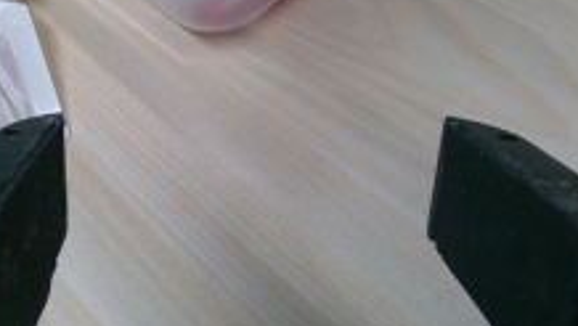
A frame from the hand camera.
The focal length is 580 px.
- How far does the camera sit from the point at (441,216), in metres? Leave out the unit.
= 0.105
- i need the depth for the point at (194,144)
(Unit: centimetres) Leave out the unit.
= 18.4
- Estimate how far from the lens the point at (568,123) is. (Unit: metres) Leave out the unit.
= 0.184
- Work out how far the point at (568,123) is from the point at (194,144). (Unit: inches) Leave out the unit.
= 4.4
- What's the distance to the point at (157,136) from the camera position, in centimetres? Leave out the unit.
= 18.5
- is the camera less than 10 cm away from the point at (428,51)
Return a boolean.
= False
